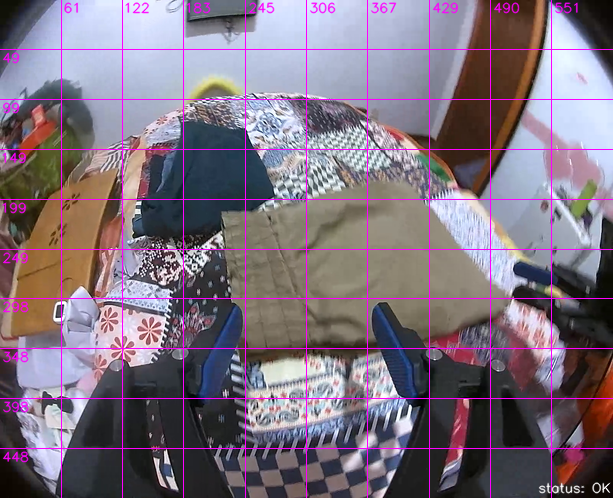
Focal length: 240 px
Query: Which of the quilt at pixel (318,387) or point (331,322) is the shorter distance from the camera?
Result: The quilt at pixel (318,387)
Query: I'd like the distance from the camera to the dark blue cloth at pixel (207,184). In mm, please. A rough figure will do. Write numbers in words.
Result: Four hundred fourteen millimetres
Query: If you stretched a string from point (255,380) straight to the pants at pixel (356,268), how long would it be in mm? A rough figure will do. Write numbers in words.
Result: One hundred thirty-two millimetres
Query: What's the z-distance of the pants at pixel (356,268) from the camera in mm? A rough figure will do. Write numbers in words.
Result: Two hundred fourteen millimetres
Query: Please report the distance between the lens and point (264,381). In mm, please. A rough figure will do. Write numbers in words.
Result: One hundred fifty-eight millimetres
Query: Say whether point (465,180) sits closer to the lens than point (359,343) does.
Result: No
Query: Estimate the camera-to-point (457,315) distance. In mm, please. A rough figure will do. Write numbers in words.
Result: Two hundred six millimetres
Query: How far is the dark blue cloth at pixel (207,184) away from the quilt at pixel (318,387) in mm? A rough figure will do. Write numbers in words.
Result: Three hundred ninety-eight millimetres
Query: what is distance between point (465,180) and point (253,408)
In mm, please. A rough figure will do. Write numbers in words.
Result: One thousand nine hundred fifty-two millimetres
